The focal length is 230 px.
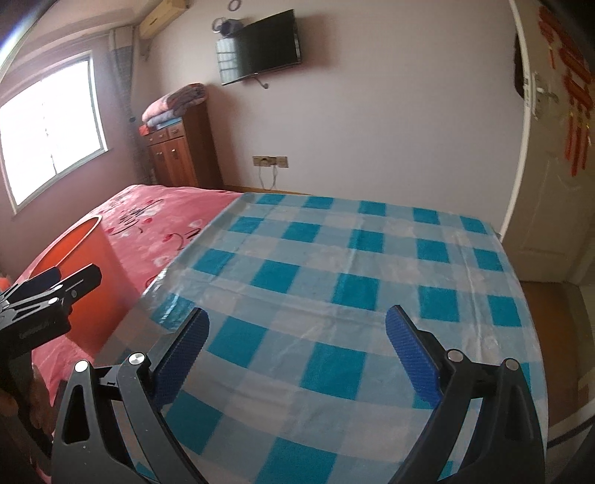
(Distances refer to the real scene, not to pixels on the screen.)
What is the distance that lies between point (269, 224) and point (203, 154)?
1829mm

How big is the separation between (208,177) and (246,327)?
2.050m

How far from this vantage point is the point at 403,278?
289 mm

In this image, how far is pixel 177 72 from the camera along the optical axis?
5.115ft

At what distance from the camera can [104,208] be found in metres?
1.136

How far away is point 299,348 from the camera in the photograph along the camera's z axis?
0.740 ft

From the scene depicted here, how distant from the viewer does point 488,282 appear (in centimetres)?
25.7

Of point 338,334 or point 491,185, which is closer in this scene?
point 338,334

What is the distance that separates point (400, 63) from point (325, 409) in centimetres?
146.7

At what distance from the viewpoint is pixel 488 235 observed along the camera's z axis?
34.2cm

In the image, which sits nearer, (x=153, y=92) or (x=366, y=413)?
(x=366, y=413)

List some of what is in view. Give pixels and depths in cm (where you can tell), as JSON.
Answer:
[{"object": "white door", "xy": [546, 179]}, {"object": "blue-and-white checked cloth", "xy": [334, 283], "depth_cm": 29.7}]

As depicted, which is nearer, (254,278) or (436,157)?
(254,278)

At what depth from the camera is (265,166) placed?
5.831ft

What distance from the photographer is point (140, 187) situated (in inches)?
49.71

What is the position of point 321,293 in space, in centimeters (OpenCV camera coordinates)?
(2.7, 5.9, 28.4)

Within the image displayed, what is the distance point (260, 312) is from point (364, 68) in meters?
1.392

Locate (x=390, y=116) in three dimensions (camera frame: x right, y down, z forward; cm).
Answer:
(53.3, -76.3, 111.1)
